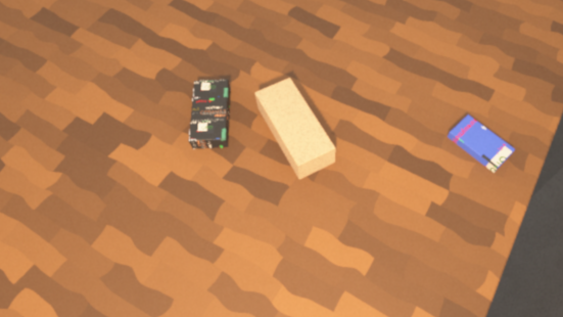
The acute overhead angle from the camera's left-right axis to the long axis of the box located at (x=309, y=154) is 64°.
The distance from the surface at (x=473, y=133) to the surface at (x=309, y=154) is 9.4 inches.
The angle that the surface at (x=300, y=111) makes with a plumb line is 90°.
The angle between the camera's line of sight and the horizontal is 61°.
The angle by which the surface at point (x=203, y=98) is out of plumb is 90°.
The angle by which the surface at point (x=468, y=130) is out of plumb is 90°.
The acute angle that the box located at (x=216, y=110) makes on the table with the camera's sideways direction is 89°.
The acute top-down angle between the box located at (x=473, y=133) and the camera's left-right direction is 48°.
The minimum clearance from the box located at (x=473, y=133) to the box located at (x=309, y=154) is 6.6 inches.
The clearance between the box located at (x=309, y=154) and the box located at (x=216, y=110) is 1.7 inches.
